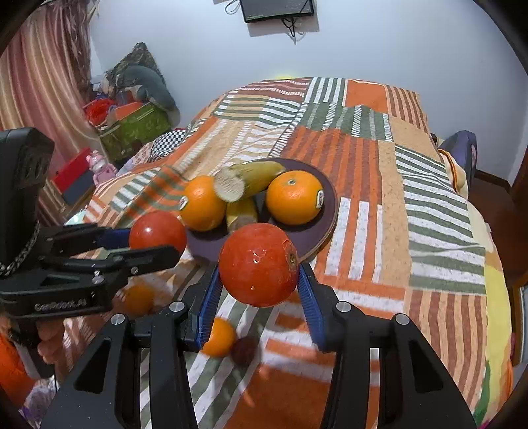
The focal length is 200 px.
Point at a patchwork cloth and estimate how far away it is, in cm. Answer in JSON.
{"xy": [404, 249], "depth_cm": 17.3}
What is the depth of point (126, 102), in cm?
107.0
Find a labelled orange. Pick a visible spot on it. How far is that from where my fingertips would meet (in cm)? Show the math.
Where the fingertips would meet: at (259, 275), depth ~ 12.9 cm
Labelled orange: at (294, 197), depth ~ 20.2 cm
Forward = object depth - fingertip depth = 20.2 - 12.9 = 7.3 cm
Right of the fingertips ~ 3.5 cm
Down from the fingertips ~ -5.8 cm
Straight-line distance = sqrt(forward**2 + right**2 + down**2) = sqrt(7.3**2 + 3.5**2 + (-5.8)**2) = 10.0 cm
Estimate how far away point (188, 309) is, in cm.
7.7
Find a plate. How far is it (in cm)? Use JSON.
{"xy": [307, 237], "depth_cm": 20.7}
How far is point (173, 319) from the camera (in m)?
0.068
